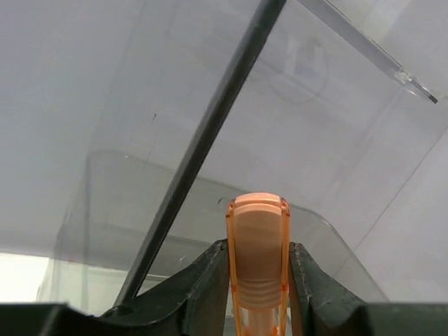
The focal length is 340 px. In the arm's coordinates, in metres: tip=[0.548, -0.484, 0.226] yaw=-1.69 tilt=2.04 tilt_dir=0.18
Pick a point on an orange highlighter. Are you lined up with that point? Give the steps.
Orange highlighter: at (257, 216)
Where the gripper would land if lowered straight down: (259, 250)
Offset right in the image ≈ -0.009 m
Offset up in the image ≈ -0.005 m, ignoring height (the point only appears above the landing spot because of the viewpoint)
Image right, in the arm's axes = (cos(yaw), sin(yaw)) = (cos(-1.69), sin(-1.69)) = (-0.119, -0.993)
Image up, in the arm's axes = (-sin(yaw), cos(yaw)) = (0.993, -0.119)
Move = offset right × image right + offset up × image up = -0.009 × (-0.119, -0.993) + (-0.005) × (0.993, -0.119) = (-0.004, 0.010) m
Target = tip + move = (0.548, -0.484) + (-0.004, 0.010) = (0.544, -0.474) m
Distance to move = √((-0.004)² + 0.010²) = 0.011 m
Lined up (within 0.02 m)? 0.011 < 0.02, so yes
